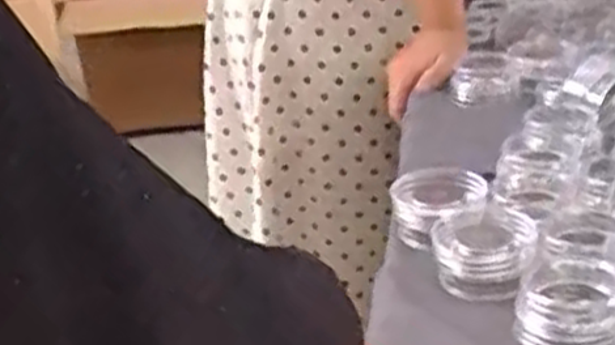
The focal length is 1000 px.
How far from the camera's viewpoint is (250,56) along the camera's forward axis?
102.6cm

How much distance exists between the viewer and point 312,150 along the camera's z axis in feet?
3.493

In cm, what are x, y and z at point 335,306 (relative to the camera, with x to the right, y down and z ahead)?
(0.9, 4.4, 32.5)

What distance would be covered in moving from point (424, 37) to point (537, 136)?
0.254 meters

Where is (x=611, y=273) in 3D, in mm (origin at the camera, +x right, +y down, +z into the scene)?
(173, 58, 562)

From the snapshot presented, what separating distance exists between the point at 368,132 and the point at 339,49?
0.328 ft

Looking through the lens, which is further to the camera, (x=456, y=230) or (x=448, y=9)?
(x=448, y=9)

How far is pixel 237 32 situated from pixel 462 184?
0.425 m

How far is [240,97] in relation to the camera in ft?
3.522

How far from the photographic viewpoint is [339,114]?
3.397ft

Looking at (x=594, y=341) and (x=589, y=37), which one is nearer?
(x=594, y=341)

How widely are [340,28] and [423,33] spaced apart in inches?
3.47

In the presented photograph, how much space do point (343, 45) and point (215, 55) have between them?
142 millimetres

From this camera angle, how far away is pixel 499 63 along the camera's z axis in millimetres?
893

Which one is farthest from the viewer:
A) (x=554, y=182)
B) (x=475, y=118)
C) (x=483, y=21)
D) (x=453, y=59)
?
(x=483, y=21)

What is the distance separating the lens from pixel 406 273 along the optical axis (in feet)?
2.019

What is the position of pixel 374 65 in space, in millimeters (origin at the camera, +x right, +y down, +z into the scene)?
(69, -109, 1019)

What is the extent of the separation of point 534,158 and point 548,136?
2.6 centimetres

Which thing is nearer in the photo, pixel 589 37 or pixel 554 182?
pixel 554 182

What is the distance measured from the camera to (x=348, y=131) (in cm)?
104.5

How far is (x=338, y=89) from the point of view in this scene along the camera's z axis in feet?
3.357

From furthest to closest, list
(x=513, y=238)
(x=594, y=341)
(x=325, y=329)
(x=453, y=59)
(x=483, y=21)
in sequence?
(x=483, y=21), (x=453, y=59), (x=513, y=238), (x=594, y=341), (x=325, y=329)

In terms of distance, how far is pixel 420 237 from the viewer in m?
0.654
